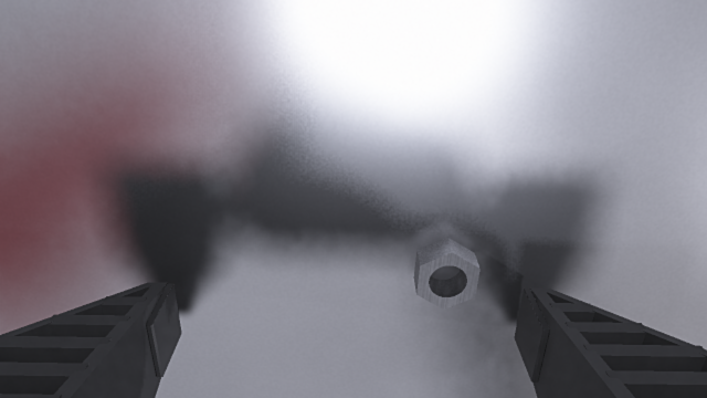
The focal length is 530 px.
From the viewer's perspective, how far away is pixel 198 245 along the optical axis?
119mm

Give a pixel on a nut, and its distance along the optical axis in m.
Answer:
(450, 286), 0.119 m

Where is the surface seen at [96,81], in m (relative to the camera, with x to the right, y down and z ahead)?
(-0.050, -0.023, 0.103)

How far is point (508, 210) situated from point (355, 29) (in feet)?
0.164

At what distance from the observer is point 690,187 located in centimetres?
11.1

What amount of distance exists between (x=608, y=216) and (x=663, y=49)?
0.116 feet

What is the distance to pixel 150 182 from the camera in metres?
0.112

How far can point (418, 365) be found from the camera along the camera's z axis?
133 millimetres

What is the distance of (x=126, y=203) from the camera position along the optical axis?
0.115m

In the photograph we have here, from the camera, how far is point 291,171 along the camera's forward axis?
0.364 feet

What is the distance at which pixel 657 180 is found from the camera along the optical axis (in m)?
0.111

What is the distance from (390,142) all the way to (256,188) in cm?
3.0

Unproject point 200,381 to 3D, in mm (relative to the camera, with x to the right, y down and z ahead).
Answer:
(-39, 47, 136)

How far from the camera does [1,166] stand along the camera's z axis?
0.111m
